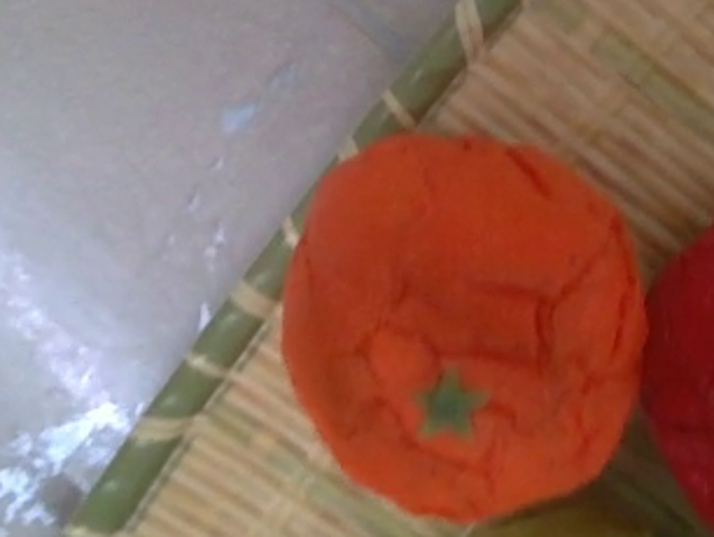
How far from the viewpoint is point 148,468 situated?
184mm

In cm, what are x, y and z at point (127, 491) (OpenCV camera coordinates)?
(-4.4, 4.2, 18.4)

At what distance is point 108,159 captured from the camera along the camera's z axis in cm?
18.7

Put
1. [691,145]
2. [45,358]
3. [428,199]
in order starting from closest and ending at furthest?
[428,199], [691,145], [45,358]

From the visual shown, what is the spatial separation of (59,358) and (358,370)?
0.288 feet

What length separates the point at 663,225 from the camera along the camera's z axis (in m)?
0.178

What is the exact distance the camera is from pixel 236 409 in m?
0.187

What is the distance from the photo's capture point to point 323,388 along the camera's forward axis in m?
0.140

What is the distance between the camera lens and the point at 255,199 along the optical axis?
187mm

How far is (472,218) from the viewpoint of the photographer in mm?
132

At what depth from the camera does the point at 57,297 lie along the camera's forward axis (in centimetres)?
19.4

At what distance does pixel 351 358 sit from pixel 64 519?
10.2 centimetres

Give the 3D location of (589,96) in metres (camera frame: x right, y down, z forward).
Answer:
(0.044, -0.033, 0.171)

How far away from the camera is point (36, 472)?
0.202 m

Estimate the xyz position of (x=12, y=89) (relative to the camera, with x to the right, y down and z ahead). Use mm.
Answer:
(-70, -36, 184)

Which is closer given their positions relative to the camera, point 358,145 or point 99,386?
point 358,145

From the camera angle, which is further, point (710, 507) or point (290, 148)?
point (290, 148)

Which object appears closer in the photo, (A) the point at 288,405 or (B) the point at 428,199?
(B) the point at 428,199

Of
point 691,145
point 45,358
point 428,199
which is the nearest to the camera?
point 428,199

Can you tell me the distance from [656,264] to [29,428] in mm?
134

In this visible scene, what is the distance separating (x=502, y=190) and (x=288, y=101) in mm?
61
